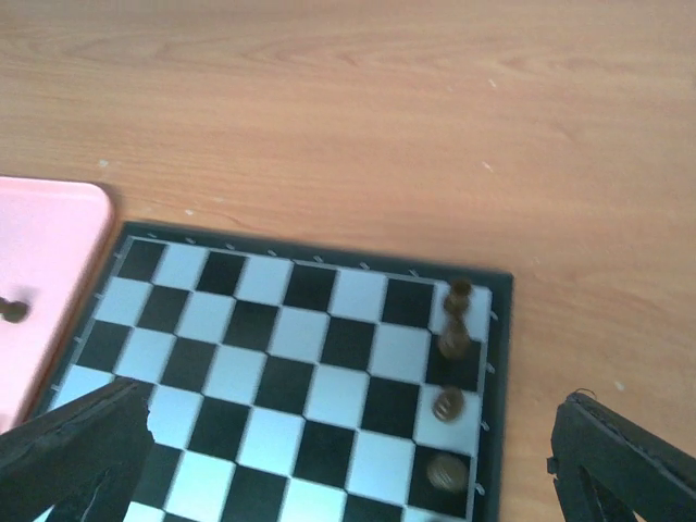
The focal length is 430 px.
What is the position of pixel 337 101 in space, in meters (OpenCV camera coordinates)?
(-0.009, -0.137, 0.367)

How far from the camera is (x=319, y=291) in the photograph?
0.277 meters

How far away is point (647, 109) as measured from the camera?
1.062 ft

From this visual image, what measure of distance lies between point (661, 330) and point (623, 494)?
23.8 centimetres

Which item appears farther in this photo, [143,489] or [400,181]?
[400,181]

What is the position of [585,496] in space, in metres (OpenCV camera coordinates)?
(0.045, 0.045, 0.080)

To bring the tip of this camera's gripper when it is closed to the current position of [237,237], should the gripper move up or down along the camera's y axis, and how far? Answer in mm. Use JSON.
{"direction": "up", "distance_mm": 50}

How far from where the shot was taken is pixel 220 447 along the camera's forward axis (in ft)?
0.798

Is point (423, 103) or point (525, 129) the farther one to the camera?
point (423, 103)

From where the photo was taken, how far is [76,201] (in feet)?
1.149

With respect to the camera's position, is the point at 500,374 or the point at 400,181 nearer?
the point at 500,374

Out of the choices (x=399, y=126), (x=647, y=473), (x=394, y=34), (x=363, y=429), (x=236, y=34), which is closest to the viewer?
(x=647, y=473)

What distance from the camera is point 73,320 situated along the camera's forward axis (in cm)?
30.0

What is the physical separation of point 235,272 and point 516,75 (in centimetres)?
27.8

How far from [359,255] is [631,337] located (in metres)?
0.175

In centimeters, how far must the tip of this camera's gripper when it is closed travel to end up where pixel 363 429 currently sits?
15.6

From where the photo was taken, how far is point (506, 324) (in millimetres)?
253

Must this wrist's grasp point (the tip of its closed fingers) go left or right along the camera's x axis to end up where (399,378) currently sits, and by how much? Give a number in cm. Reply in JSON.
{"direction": "right", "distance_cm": 2.9}

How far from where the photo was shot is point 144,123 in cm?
38.5

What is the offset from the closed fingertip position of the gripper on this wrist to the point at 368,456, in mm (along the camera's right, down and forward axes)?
(10, 73, 137)

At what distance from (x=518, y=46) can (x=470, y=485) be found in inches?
13.67

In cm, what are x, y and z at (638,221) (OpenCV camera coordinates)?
(19.8, -2.6, 28.7)

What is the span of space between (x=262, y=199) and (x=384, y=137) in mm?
110

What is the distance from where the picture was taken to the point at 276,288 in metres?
0.282

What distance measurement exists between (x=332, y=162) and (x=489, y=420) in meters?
0.217

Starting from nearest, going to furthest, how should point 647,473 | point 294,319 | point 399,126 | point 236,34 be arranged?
point 647,473 → point 294,319 → point 399,126 → point 236,34

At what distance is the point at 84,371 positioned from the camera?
274 millimetres
